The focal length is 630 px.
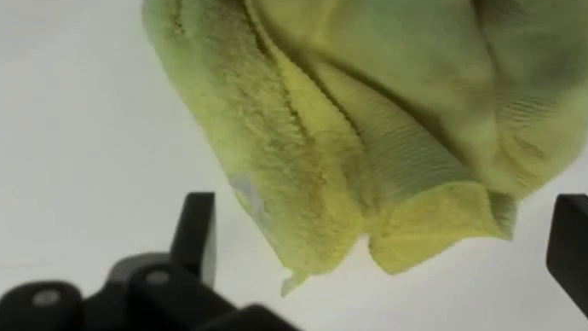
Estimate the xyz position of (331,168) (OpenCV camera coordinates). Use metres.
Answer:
(0.012, 0.001, 0.208)

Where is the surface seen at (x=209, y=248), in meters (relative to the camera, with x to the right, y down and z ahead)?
(-0.018, 0.018, 0.134)

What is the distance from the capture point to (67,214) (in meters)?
0.28

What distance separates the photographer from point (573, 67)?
0.642 feet

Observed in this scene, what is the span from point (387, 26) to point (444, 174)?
49 mm

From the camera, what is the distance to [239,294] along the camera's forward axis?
11.19 inches

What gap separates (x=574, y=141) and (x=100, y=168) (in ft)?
0.61

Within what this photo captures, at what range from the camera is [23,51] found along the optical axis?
0.821ft

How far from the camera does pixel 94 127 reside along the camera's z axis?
0.26 meters

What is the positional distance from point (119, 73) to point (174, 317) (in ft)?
0.55

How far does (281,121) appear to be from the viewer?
205mm

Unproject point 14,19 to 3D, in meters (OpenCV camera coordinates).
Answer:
(-0.113, -0.059, 0.245)

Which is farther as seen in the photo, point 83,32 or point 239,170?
point 83,32

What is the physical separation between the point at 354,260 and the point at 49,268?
140mm

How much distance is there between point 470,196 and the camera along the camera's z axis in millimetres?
201

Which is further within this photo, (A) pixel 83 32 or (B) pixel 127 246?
(B) pixel 127 246

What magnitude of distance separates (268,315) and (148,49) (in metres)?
0.17

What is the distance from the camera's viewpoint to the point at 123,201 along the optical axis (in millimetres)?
272

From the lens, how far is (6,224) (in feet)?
0.93

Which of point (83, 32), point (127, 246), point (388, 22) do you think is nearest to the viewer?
point (388, 22)

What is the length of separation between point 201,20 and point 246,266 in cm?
12.0

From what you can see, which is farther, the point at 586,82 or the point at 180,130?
the point at 180,130

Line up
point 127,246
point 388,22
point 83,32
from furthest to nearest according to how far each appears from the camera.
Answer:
1. point 127,246
2. point 83,32
3. point 388,22
